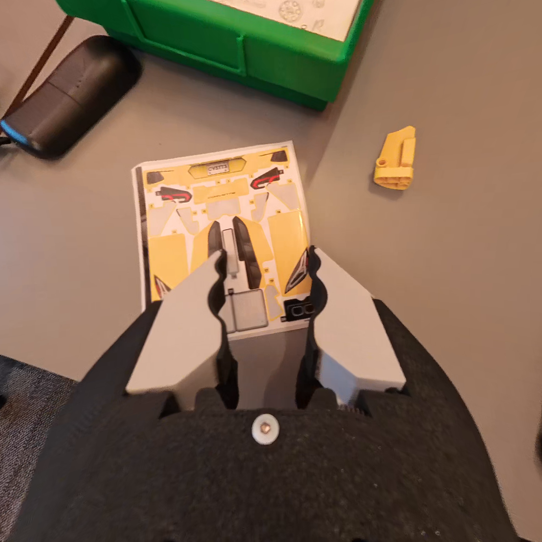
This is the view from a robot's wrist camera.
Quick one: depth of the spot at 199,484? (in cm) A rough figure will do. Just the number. 4
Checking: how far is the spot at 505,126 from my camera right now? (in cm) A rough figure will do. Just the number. 18
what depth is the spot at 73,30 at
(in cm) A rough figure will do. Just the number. 19
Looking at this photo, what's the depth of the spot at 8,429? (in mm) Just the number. 742
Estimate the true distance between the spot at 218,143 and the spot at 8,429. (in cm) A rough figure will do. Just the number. 117
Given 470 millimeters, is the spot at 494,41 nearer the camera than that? Yes
